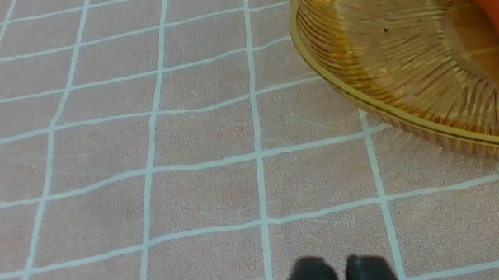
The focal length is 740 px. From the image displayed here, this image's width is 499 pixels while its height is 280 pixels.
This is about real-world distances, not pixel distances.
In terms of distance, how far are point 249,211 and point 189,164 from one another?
0.135ft

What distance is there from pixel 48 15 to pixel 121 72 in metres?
0.085

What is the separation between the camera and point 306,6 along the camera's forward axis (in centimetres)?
33.7

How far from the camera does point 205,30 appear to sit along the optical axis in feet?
1.299

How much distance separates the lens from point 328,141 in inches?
12.35

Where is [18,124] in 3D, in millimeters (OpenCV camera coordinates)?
(-110, -8, 370)

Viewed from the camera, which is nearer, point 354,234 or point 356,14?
point 354,234

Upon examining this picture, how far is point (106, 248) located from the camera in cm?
29.9

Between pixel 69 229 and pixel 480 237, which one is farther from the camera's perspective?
pixel 69 229

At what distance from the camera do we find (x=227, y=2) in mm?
410

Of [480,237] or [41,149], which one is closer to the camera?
[480,237]

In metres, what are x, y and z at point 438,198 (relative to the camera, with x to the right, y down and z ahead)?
(0.072, 0.023, 0.279)

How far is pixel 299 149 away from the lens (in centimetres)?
31.4

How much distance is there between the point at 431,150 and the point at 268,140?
7.0 centimetres

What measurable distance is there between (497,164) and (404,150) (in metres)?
0.038

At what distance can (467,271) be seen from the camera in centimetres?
25.3

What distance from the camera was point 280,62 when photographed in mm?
360
